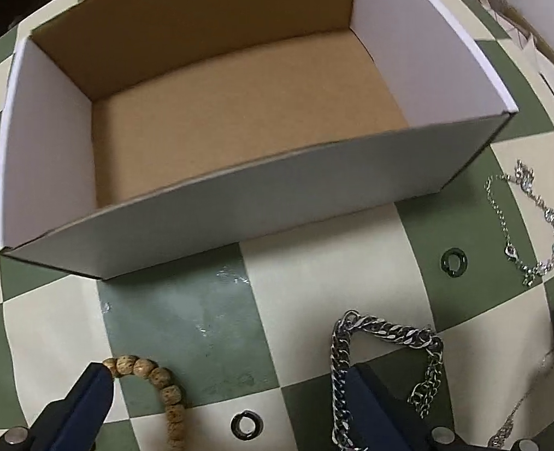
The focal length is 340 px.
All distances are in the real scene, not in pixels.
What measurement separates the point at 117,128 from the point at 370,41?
154 millimetres

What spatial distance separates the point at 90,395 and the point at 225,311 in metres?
0.078

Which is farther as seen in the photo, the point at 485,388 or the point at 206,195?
the point at 485,388

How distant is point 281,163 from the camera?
91mm

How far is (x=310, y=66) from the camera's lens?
0.178 metres

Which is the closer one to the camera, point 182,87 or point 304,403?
point 304,403

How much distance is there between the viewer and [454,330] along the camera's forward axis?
13.7 cm

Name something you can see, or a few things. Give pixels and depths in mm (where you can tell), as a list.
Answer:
- open cardboard box (225, 207): 110 mm
- green-and-cream checked tablecloth (182, 317): 144 mm
- wooden bead bracelet (143, 429)
- heavy silver link bracelet (380, 377)
- small dark ring (245, 425)

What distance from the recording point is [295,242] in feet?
0.498

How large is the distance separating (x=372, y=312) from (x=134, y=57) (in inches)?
7.18

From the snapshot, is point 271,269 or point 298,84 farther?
point 298,84

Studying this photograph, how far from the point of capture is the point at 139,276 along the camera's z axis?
0.494ft

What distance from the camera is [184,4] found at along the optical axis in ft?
0.466

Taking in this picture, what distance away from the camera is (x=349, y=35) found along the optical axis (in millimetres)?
184

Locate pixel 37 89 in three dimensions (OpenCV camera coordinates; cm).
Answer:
(-10.9, -7.1, 12.1)

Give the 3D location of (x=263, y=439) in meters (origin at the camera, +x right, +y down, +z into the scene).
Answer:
(-0.004, 0.094, 0.127)

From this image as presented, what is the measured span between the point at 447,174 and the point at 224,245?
10.6 centimetres

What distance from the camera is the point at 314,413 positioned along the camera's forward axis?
0.427 ft
